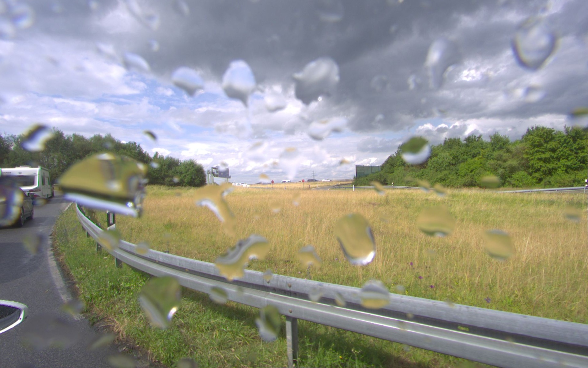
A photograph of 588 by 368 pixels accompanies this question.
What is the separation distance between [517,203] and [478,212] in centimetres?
638

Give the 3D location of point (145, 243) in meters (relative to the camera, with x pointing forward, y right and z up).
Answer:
(7.94, -3.93, -1.36)

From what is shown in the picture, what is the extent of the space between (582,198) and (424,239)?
22467mm

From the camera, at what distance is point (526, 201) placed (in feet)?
79.7

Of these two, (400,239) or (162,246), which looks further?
(400,239)

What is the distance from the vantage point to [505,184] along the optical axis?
46.9 meters

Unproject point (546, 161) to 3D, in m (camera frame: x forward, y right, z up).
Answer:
(42.29, 35.47, 3.76)

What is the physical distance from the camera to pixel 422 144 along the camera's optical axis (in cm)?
6615

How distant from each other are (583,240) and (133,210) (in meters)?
20.5

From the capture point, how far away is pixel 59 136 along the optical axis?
6002 centimetres

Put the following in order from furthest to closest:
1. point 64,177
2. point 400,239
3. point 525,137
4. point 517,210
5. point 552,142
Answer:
point 64,177 → point 525,137 → point 552,142 → point 517,210 → point 400,239

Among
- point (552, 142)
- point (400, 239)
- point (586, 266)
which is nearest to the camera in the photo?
point (586, 266)

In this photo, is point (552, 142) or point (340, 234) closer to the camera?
point (340, 234)

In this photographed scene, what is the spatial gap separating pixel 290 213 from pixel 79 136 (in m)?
67.5

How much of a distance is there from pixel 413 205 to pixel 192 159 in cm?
6291

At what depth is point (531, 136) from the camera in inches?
1964

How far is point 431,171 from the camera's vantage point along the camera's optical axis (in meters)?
56.2

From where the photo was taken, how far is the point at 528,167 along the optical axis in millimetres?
45750

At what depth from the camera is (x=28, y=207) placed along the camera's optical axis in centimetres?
1223

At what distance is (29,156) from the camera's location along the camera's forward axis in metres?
56.5

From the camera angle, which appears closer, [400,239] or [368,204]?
[400,239]

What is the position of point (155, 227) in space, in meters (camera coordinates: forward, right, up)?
(11.04, -5.10, -1.34)

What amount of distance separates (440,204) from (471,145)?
42.1 meters
